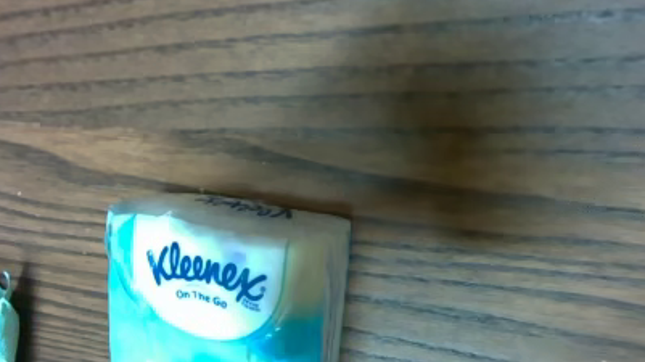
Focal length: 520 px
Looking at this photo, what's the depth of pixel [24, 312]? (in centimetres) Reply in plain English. The distance from the camera to pixel [24, 312] is 16.1 cm.
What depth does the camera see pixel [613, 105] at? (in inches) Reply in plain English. The camera is separated from pixel [613, 105] by 4.2 in.
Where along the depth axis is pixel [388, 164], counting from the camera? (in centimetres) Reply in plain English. The camera is separated from pixel [388, 164] by 12.3 cm.
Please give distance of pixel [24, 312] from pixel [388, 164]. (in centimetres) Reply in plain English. The real-world distance between pixel [24, 312] and pixel [388, 164] is approximately 12.2 cm.
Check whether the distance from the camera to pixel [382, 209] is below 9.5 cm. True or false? False
